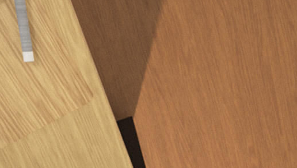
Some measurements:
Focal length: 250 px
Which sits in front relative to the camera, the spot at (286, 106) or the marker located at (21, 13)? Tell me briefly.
The closer one is the marker located at (21, 13).
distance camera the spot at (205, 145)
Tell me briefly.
I'd estimate 1.2 m.
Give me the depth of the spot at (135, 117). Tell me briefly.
I'd say 1.2 m.
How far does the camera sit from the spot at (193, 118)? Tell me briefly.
Its depth is about 1.2 m.
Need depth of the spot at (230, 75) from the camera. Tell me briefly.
Approximately 1.2 m.
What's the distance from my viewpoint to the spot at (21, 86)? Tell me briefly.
It's 0.3 m away.
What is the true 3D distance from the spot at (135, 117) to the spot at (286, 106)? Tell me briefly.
0.8 m
